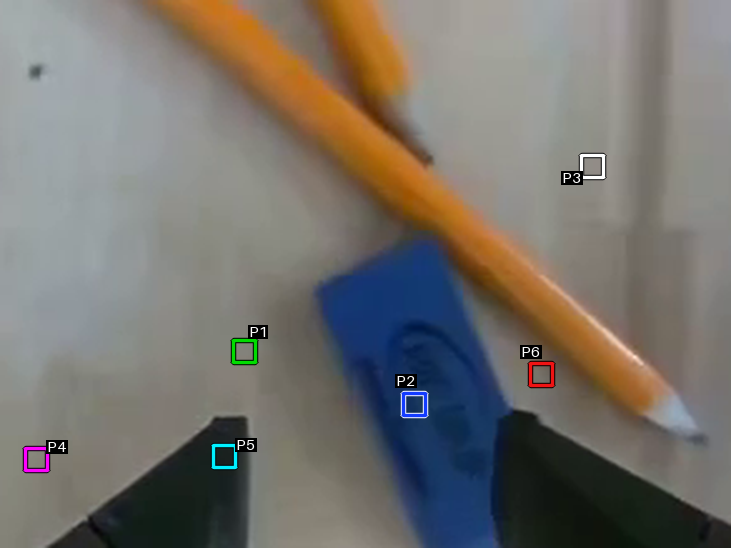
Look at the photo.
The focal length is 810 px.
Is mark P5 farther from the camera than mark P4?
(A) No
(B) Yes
(A) No
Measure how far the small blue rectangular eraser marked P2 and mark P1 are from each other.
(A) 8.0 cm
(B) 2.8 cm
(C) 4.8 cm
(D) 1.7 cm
(B) 2.8 cm
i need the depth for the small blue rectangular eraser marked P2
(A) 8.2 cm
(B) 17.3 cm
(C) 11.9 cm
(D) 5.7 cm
(C) 11.9 cm
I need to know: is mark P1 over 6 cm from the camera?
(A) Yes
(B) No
(A) Yes
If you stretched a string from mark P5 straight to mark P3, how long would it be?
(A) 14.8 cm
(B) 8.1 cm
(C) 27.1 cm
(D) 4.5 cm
(B) 8.1 cm
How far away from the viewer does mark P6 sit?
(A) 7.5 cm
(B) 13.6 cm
(B) 13.6 cm
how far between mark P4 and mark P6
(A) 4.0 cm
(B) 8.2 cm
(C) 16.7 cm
(B) 8.2 cm
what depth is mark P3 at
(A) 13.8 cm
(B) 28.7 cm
(A) 13.8 cm
